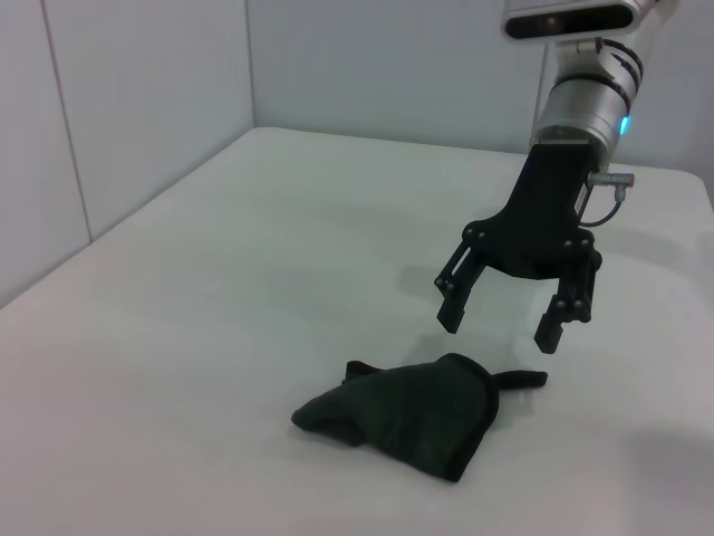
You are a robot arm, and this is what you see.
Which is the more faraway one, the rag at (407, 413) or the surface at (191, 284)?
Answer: The surface at (191, 284).
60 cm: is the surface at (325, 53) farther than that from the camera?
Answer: Yep.
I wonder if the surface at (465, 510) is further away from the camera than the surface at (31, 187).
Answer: Nope.
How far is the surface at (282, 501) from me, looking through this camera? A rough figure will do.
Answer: ~40 cm.
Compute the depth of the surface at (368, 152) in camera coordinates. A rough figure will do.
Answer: ~90 cm.
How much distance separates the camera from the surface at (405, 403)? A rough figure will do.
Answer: ~44 cm.
